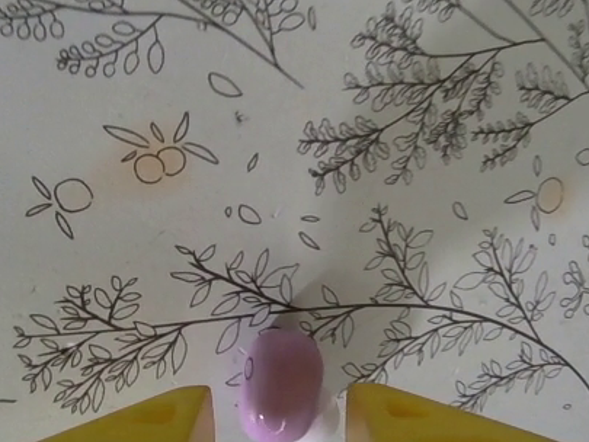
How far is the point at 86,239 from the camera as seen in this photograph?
0.302 feet

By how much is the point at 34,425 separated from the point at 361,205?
71 mm

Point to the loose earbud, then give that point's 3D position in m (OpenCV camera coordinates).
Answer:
(278,375), at (-0.003, 0.028, 0.106)

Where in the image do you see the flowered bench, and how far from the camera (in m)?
(23, 140), 0.084 m

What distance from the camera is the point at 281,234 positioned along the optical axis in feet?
0.355

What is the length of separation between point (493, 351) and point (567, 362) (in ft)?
0.099

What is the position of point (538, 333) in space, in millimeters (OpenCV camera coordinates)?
(63, 29, 149)

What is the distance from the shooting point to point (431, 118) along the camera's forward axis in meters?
0.117

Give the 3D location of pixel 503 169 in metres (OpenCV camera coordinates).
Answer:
(0.047, -0.012, 0.129)

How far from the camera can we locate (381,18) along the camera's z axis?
0.106 metres

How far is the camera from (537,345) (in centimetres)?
15.0

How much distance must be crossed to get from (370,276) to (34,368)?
0.066 meters

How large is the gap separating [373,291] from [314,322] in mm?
14

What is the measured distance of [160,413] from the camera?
0.082 metres

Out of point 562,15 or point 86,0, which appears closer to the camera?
point 86,0

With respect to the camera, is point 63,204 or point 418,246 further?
point 418,246

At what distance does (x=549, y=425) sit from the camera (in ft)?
0.530

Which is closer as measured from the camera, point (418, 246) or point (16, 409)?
point (16, 409)

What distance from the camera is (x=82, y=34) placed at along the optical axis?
84 millimetres
